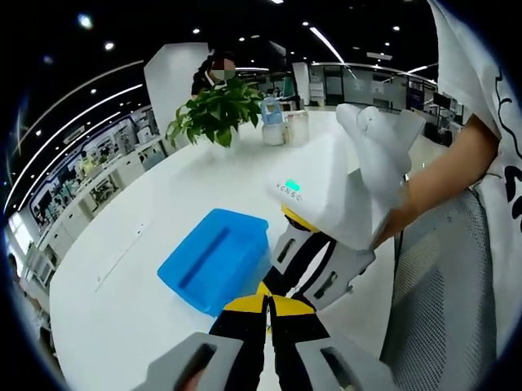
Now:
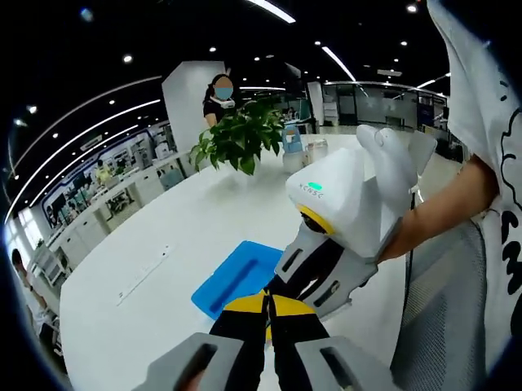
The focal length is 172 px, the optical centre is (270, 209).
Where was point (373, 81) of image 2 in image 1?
[362, 63]
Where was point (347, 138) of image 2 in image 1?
[328, 113]
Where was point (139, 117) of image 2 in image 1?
[121, 104]
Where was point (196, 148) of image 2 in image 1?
[173, 124]
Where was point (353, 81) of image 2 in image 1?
[341, 63]
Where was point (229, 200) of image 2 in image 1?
[206, 174]
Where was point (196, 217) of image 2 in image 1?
[173, 193]
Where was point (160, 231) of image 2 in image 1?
[137, 211]
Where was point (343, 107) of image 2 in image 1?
[330, 87]
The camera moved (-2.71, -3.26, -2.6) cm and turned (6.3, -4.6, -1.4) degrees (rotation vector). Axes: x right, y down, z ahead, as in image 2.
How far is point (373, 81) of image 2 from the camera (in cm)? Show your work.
Match in image 1: (362, 63)
Lens distortion: too large to triangulate
Estimated depth ≈ 375.5 cm
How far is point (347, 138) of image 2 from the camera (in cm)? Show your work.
Match in image 1: (328, 113)
Lens distortion: too large to triangulate
Estimated depth ≈ 123.3 cm
